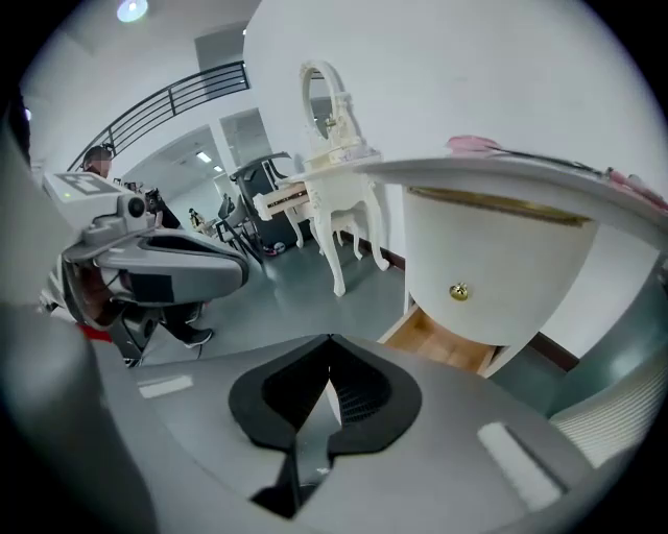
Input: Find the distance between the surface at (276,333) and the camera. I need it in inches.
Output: Around 37.9 inches
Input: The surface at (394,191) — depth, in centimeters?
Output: Around 83.0 centimeters
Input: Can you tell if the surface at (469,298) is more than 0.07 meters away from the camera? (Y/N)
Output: Y
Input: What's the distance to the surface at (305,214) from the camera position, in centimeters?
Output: Around 91.2 centimeters
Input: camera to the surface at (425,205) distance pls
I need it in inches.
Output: Around 7.3 inches
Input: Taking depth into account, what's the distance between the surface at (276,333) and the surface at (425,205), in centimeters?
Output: Around 108.2 centimeters
